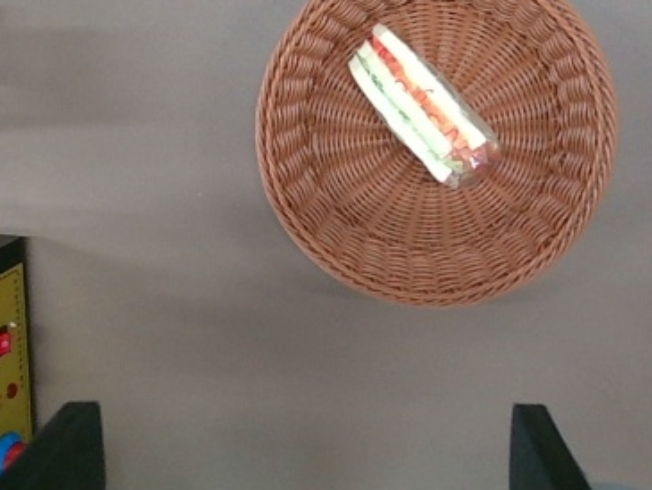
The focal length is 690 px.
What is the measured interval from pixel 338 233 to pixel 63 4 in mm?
319

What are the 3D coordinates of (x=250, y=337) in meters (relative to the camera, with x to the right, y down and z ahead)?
(-0.071, 0.088, 0.684)

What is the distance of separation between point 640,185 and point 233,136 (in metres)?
0.368

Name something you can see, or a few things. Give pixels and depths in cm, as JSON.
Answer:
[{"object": "reddish-brown wicker basket", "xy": [306, 201], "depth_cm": 60.6}, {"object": "sandwich", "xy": [422, 108], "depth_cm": 50.5}]

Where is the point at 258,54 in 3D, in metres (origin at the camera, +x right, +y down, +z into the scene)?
(-0.059, -0.169, 0.606)

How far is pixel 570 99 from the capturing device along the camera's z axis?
56.0cm

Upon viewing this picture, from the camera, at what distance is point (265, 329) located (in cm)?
68.0

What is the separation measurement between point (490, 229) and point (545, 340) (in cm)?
12.7

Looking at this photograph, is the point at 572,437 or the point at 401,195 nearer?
the point at 401,195

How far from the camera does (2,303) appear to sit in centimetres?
64.7

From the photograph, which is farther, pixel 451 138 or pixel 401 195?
pixel 401 195

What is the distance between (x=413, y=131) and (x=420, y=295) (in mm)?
157

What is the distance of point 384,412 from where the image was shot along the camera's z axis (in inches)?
27.14

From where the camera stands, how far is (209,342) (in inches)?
27.16

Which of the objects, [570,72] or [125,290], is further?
[125,290]

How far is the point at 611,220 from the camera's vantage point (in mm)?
611

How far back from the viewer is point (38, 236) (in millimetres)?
680

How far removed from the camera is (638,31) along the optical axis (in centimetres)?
56.3
